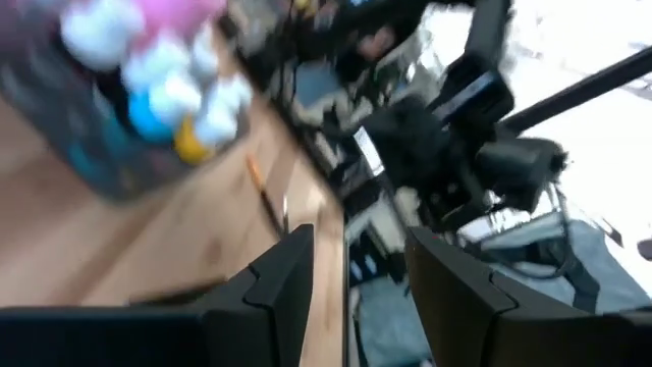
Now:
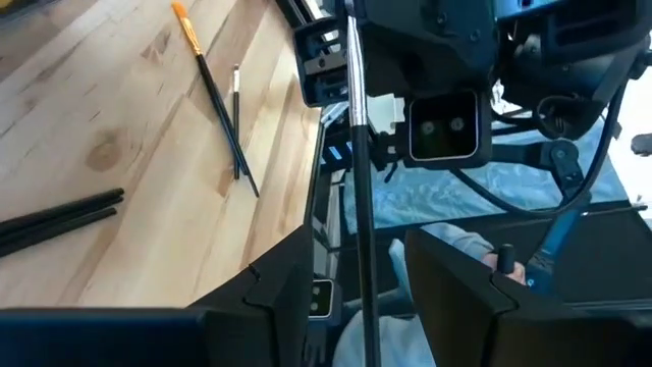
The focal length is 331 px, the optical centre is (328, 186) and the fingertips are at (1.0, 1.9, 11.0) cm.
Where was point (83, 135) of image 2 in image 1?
[202, 240]
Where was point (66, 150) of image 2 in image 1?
[195, 248]
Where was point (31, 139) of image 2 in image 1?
[178, 240]
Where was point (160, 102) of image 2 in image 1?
[241, 220]
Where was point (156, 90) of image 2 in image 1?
[238, 212]
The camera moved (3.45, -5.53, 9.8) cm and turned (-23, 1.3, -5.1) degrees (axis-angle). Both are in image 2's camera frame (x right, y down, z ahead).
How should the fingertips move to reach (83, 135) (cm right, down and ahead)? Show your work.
Same point in image 1: (202, 240)
Lens distortion: small
Without the rotation = (202, 240) rotated by (23, -1.3, 5.1) degrees = (192, 93)
Disparity in x = 192 - 83 = 109 px
Pixels from centre = 192 - 328 = -136 px
Depth = (focal length * move right - pixels from centre * move ahead) / disparity = (331 * 3.45 - (-136) * 9.8) / 109 = (1141.95 - (-1332.8)) / 109 = 2474.75 / 109 = 22.7 cm
Right of the camera: about -17.0 cm
Down from the camera: about -3.6 cm
From the fingertips = (right, down, depth) - fingertips = (-17.0, -3.6, 22.7) - (1.0, 1.9, 11.0) = (-18.0, -5.5, 11.7) cm
Between the fingers? no
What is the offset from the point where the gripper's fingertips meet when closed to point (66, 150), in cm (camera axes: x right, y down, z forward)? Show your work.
Same point in image 1: (195, 248)
Lens distortion: small
Without the rotation = (195, 248) rotated by (23, -1.3, 5.1) degrees = (185, 101)
Disparity in x = 185 - 66 = 119 px
Pixels from centre = 185 - 328 = -143 px
Depth = (focal length * move right - pixels from centre * move ahead) / disparity = (331 * 3.45 - (-143) * 9.8) / 119 = (1141.95 - (-1401.4)) / 119 = 2543.35 / 119 = 21.4 cm
Right of the camera: about -17.2 cm
Down from the camera: about -2.3 cm
From the fingertips = (right, down, depth) - fingertips = (-17.2, -2.3, 21.4) - (1.0, 1.9, 11.0) = (-18.2, -4.2, 10.4) cm
Between the fingers? no
